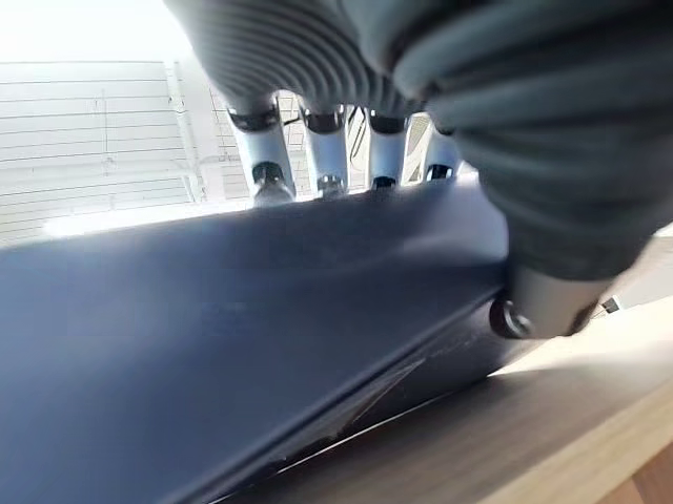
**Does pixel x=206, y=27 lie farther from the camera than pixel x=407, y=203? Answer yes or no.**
no

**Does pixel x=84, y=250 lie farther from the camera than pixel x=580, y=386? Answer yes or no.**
no

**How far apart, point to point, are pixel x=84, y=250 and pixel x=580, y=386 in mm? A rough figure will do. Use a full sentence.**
distance from pixel x=84, y=250 to pixel x=580, y=386 is roughly 127 mm

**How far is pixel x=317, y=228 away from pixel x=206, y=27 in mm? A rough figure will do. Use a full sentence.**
Measured point to point, pixel x=317, y=228 and pixel x=206, y=27 are 43 mm apart.

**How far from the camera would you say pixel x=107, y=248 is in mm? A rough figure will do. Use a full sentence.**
The camera's distance to pixel x=107, y=248 comes out to 66 mm.

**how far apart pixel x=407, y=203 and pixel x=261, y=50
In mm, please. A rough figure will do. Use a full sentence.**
The distance of pixel x=407, y=203 from pixel x=261, y=50 is about 46 mm.

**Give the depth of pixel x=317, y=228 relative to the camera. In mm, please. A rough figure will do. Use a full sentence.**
Measured from the camera, pixel x=317, y=228 is 77 mm away.

